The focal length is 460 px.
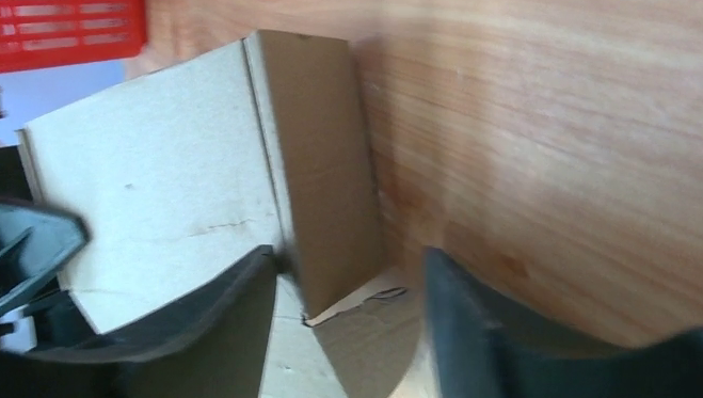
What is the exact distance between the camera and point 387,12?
0.159 meters

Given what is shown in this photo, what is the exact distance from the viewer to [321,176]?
15.3cm

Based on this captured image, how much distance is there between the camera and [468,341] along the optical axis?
0.092 meters

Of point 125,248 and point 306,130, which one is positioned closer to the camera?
point 306,130

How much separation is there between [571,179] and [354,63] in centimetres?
9.6

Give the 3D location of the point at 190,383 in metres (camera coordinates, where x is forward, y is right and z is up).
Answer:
(0.074, -0.026, -0.030)

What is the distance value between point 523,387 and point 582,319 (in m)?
0.064

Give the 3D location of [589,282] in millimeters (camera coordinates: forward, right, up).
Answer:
(113, 59, -21)

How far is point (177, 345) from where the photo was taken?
7.2 centimetres

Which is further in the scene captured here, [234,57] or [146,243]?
[146,243]

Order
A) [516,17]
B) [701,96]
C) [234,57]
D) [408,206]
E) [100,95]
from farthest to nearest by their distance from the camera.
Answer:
[100,95] > [408,206] > [234,57] > [516,17] > [701,96]

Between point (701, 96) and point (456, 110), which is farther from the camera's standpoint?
point (456, 110)

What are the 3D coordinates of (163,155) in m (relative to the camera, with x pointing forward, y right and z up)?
(0.172, -0.071, 0.016)

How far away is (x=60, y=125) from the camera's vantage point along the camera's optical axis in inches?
8.50

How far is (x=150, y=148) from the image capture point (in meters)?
0.176

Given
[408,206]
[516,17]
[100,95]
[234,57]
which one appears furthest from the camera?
[100,95]

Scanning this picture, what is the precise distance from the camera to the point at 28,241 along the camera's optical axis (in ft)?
0.774

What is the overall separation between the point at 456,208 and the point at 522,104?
0.040 m

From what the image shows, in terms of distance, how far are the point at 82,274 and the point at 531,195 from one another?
229 millimetres

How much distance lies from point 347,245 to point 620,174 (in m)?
0.089

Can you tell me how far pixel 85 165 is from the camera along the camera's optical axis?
21.0cm

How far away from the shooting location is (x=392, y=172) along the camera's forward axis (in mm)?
172
